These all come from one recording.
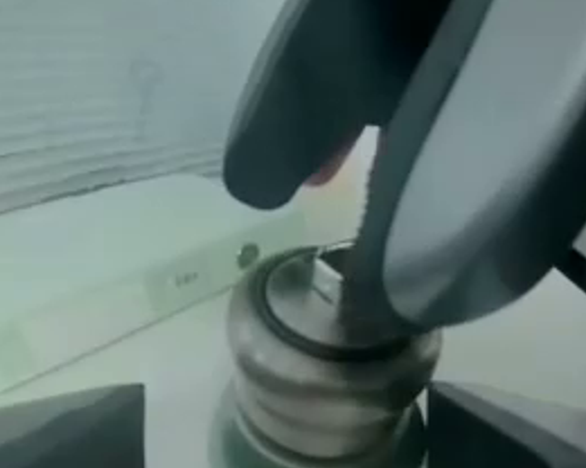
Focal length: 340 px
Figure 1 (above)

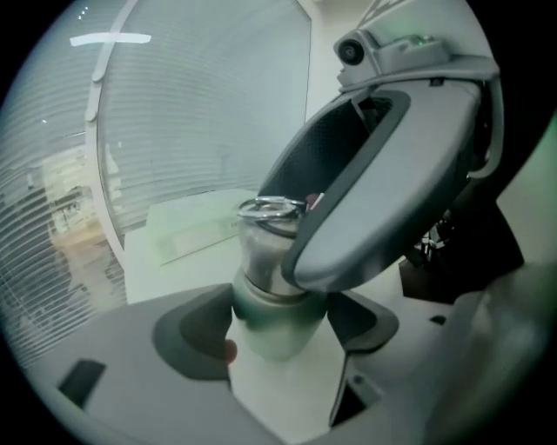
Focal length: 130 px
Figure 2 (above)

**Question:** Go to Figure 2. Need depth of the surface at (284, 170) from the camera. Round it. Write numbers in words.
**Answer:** ten centimetres

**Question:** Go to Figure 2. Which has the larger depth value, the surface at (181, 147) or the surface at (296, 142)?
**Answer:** the surface at (181, 147)

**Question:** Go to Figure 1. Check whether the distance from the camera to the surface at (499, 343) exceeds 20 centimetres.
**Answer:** yep

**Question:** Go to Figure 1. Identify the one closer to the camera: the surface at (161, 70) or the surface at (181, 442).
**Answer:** the surface at (181, 442)

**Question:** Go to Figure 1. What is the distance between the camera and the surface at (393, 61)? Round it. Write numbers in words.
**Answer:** twelve centimetres

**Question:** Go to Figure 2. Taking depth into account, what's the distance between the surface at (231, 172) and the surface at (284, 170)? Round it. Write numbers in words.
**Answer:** fifty centimetres

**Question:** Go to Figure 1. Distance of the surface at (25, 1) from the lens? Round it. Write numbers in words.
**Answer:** twenty-nine centimetres

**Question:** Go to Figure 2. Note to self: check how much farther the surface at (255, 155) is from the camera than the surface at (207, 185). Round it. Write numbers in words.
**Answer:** fourteen centimetres

